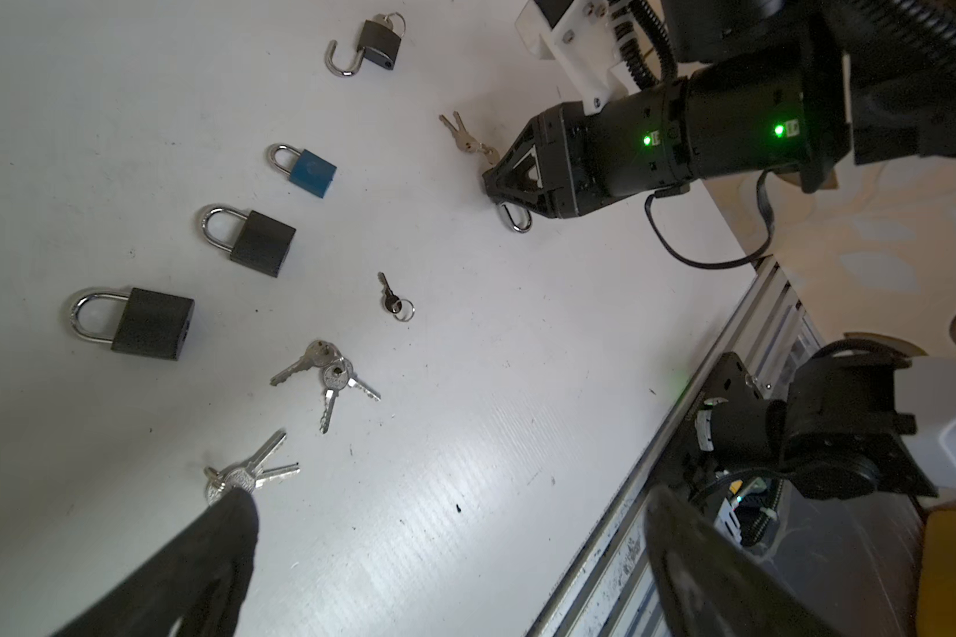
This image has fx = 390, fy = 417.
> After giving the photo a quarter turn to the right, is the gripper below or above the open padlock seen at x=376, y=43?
below
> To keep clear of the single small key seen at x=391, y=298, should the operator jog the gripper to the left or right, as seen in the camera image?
right
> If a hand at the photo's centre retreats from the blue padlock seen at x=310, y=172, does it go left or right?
right
